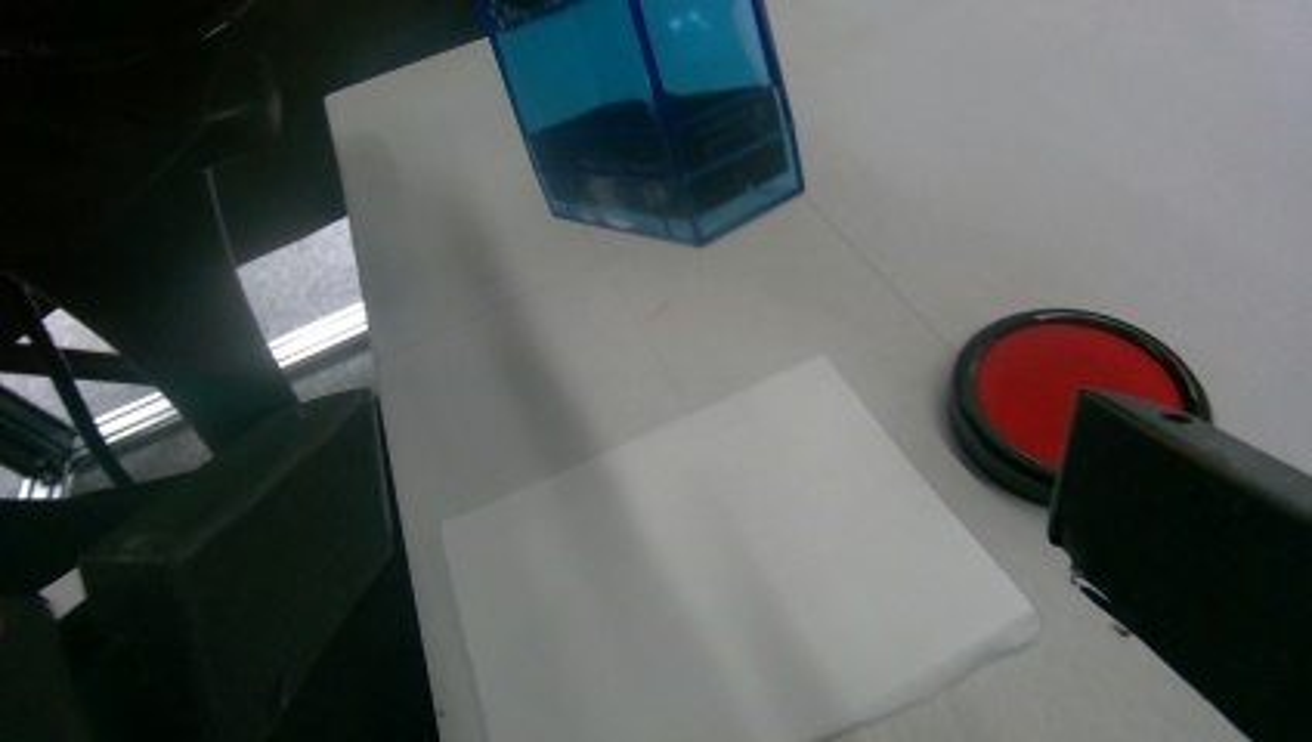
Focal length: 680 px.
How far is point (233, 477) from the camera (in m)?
0.06
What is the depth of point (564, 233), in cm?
30.9
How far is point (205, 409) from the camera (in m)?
0.41
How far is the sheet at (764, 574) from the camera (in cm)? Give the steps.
Physical size ≈ 14.6 cm
Edge pixels: (482, 699), (938, 498)
Size in pixels = √((938 - 482)² + (699 - 498)²) = 498 px
Depth = focal length × physical size / size in pixels = 680 × 14.6 / 498 = 19.9 cm
